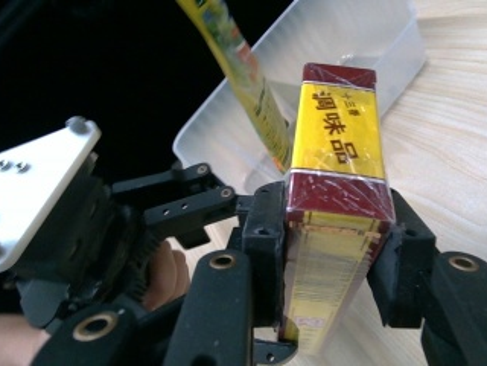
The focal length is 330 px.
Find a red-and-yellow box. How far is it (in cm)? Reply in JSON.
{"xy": [341, 220], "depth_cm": 7.5}
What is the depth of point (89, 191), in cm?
15.9
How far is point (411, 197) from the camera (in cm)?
24.0
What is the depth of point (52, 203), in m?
0.129
